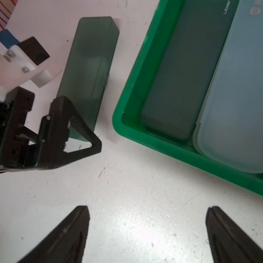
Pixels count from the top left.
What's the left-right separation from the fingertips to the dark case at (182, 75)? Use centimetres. Around 3.7 cm to the right.
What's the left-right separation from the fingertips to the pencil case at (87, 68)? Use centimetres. Around 10.7 cm to the left.
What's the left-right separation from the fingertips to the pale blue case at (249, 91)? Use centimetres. Around 11.0 cm to the right.
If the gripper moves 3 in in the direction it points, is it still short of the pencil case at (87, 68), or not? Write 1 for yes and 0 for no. 1
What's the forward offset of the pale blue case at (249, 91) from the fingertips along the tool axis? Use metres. Around 0.108 m to go.
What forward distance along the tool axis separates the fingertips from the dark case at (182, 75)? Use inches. Roughly 5.5 in ahead of the tips.
